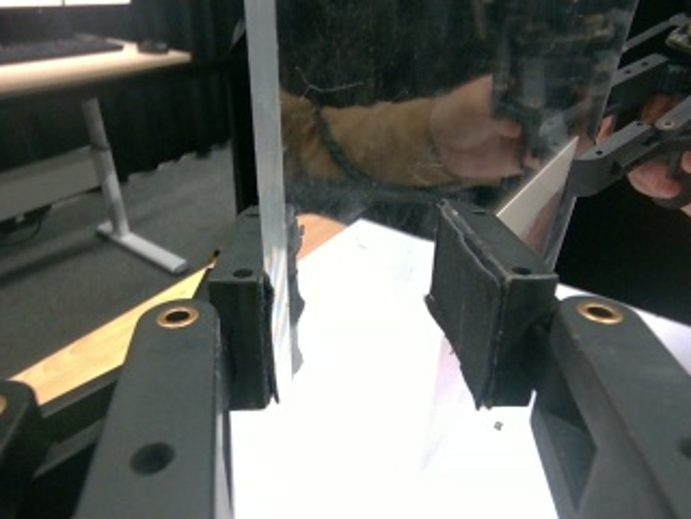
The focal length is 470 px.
Question: Where along the depth axis is the surface at (111, 351), counting from the camera? Answer in a sentence.
Answer: The depth at the surface at (111, 351) is 0.46 m.

Question: Give me the depth of the surface at (156, 225). Answer in a sentence.
Answer: The surface at (156, 225) has a depth from the camera of 2.00 m.

Question: Please determine whether the surface at (653, 325) is closer to the camera than the surface at (152, 258).
Answer: Yes.

Question: Could you estimate how far the surface at (160, 135) is from the camera? Answer in a sentence.
Answer: The z-distance from the camera to the surface at (160, 135) is 2.42 m.

Question: How far is the surface at (128, 187) from me, looking through this camera? Answer in a sentence.
Answer: The z-distance from the camera to the surface at (128, 187) is 2.32 m.

